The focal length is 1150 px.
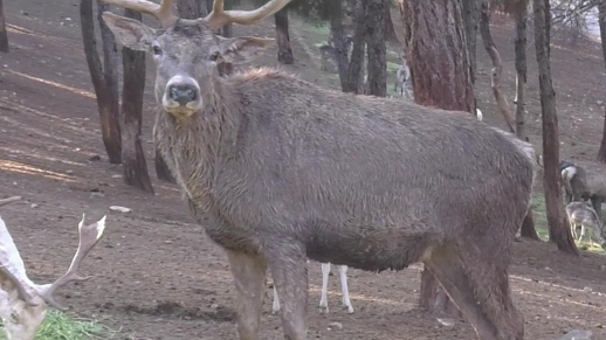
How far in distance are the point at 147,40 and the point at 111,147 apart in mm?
10787

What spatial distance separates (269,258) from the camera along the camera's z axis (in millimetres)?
6790

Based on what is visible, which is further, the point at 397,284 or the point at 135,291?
the point at 397,284

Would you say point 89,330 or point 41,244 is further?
point 41,244

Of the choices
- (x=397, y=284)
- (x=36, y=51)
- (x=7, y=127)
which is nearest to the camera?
(x=397, y=284)

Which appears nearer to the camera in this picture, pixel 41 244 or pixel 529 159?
pixel 529 159

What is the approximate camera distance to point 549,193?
52.4ft

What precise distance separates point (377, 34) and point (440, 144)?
6873 millimetres

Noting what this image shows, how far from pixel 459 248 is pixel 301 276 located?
128 cm

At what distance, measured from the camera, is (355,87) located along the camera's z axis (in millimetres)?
16300

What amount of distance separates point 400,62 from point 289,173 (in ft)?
81.8

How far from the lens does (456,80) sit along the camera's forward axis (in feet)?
30.6

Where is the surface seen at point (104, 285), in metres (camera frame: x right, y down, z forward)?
(-1.61, 0.94, 9.39)

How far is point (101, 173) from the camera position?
16857 mm

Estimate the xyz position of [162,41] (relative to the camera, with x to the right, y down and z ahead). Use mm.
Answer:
(-847, -773, 6897)

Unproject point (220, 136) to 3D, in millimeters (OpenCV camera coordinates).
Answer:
(-501, -206, 6987)

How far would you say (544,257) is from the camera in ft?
49.8

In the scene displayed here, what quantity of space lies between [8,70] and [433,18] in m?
16.8

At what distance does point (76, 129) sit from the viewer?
67.2ft

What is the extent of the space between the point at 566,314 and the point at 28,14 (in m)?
25.8

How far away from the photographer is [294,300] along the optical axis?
677cm

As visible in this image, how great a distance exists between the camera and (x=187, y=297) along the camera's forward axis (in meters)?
9.37

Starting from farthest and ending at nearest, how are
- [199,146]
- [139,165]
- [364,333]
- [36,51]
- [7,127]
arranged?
[36,51]
[7,127]
[139,165]
[364,333]
[199,146]
